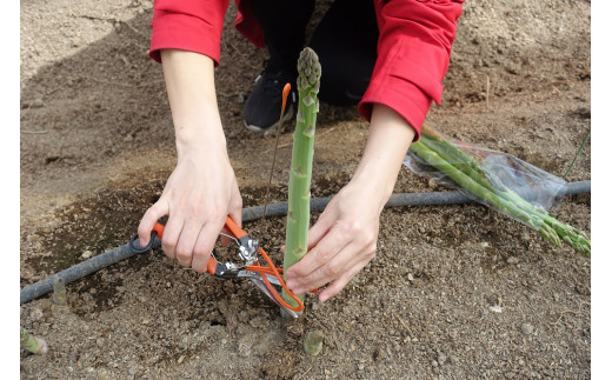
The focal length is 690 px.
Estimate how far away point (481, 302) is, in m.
0.928
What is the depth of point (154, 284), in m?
0.937
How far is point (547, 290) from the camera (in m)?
0.951
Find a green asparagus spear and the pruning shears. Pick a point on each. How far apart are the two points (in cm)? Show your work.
Green asparagus spear: at (301, 162), depth ~ 68.8 cm
Pruning shears: at (241, 268), depth ~ 81.8 cm
Difference across the image ~ 14.0 cm
Depth difference = 81.8 - 68.8 = 13.0 cm
Distance = sqrt(difference across the image**2 + depth difference**2) = sqrt(14.0**2 + 13.0**2) = 19.1 cm
